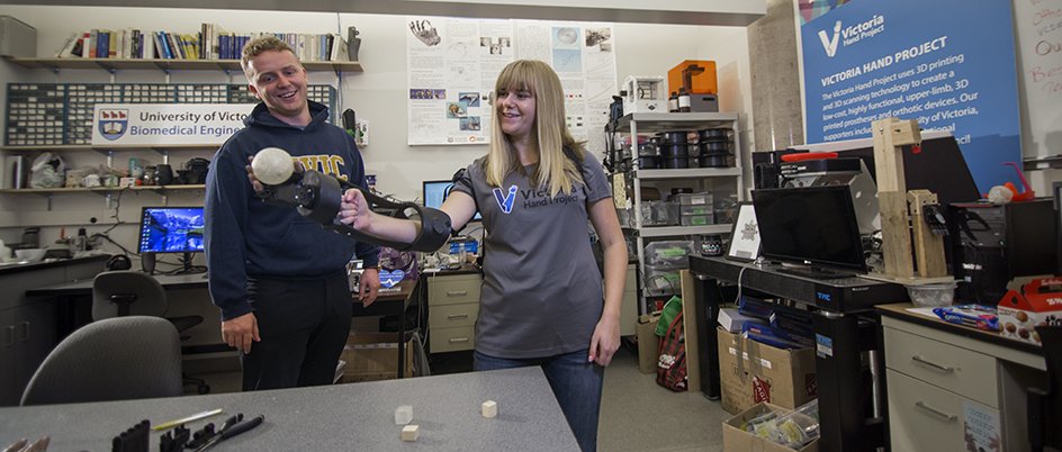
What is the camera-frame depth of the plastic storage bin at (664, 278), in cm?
318.4
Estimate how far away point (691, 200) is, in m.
3.246
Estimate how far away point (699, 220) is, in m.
3.240
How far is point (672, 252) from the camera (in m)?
3.205
